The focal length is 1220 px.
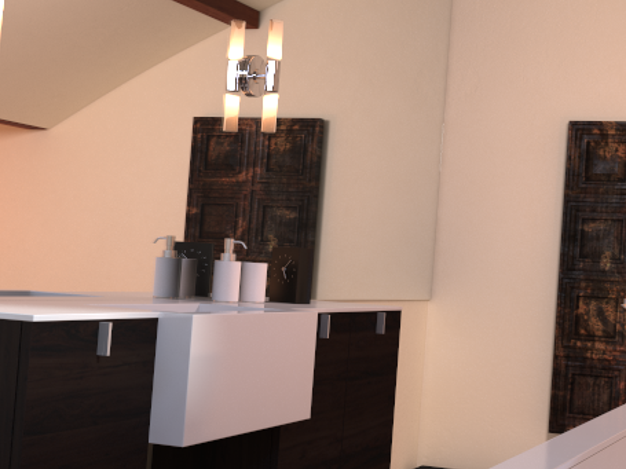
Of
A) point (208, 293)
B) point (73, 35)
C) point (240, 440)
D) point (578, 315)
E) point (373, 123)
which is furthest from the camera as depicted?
point (578, 315)

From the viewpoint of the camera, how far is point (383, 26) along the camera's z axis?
454cm

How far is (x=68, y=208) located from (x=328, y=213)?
4.83 ft

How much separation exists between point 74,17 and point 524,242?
272cm

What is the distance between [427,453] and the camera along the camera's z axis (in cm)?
520

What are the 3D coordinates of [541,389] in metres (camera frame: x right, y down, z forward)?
(0.95, 0.64, 5.00)

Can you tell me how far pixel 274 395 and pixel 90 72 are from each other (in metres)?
0.87

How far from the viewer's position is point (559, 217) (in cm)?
501

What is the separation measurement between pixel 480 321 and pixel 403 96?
1034 mm

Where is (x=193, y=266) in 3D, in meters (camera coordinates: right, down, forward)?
(-0.33, 0.09, 3.35)

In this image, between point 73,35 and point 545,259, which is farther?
point 545,259

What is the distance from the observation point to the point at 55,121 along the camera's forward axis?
2.76 m

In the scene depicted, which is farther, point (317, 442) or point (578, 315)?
point (578, 315)

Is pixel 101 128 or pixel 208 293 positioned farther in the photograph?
pixel 208 293

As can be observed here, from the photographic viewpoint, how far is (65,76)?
2.79 m

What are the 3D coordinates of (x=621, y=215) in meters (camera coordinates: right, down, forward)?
(1.24, -0.08, 4.85)

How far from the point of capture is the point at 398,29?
4.69 metres

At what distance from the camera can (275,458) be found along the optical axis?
3.07 metres

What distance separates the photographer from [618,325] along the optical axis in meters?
4.82

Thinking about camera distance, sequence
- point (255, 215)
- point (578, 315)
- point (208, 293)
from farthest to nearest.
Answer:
point (578, 315), point (255, 215), point (208, 293)

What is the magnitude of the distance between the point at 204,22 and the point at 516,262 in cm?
219

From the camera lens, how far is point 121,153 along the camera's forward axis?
9.86 feet

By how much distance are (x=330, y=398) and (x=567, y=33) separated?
93.0 inches
